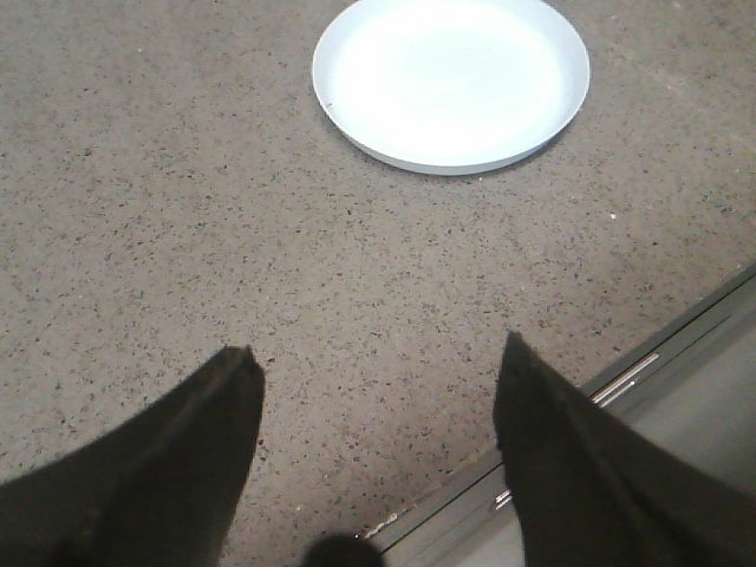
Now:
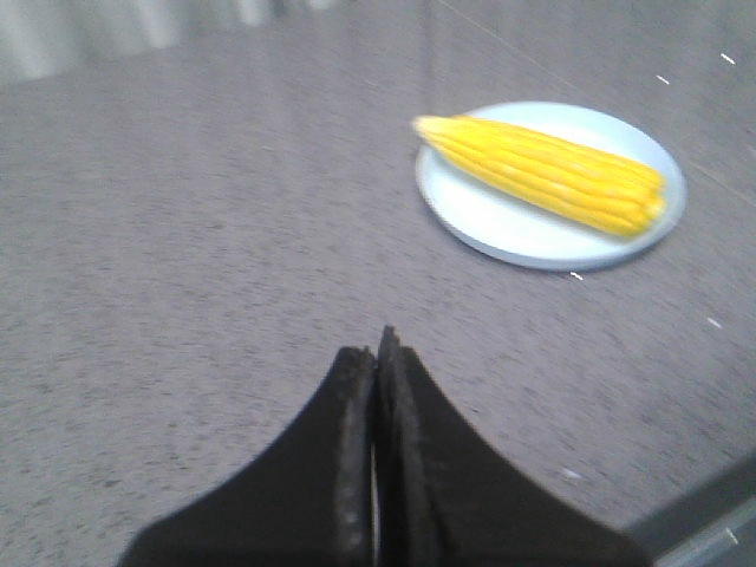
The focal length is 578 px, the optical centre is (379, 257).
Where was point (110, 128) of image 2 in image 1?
out of view
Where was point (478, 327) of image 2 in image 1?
[380, 245]
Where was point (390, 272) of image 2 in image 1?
[286, 191]
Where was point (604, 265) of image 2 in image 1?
[508, 165]
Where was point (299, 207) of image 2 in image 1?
[182, 122]
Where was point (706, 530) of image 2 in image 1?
hidden
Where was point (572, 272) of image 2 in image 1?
[476, 176]
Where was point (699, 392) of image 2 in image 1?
[595, 292]
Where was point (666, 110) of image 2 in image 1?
out of view
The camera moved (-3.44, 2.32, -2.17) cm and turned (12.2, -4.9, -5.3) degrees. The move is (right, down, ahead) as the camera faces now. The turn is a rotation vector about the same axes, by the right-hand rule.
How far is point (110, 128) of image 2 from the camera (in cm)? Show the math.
In image 1: out of view, so can't triangulate
Depth ~ 54.5 cm
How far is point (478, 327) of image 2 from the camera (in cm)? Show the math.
In image 1: (380, 245)
Lens distortion: small
With the camera's turn undone = (380, 245) rotated by (-12.2, 4.9, 5.3) degrees = (425, 372)
Shift in x = 425 - 478 = -53 px
Pixels from centre = 425 - 379 = 46 px
Depth = (focal length * move right - pixels from centre * move ahead) / shift = (578 * (-3.44) - 46 * (-2.17)) / (-53) = (-1988.32 - (-99.82)) / (-53) = -1888.5 / (-53) = 35.6 cm
